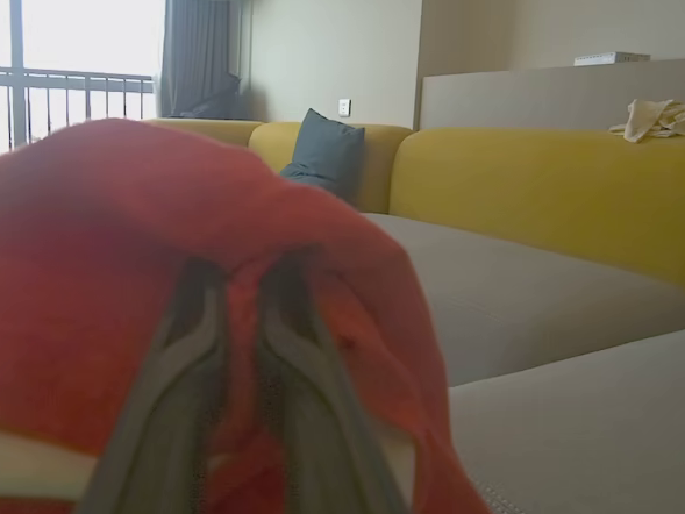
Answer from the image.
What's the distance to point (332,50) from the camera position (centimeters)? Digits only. 287.6
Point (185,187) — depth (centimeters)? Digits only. 9.7
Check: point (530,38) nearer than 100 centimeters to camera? No
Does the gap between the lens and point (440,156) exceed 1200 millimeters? Yes
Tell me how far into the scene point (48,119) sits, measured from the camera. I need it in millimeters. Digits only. 3277
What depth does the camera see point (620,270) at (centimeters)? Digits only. 136.9
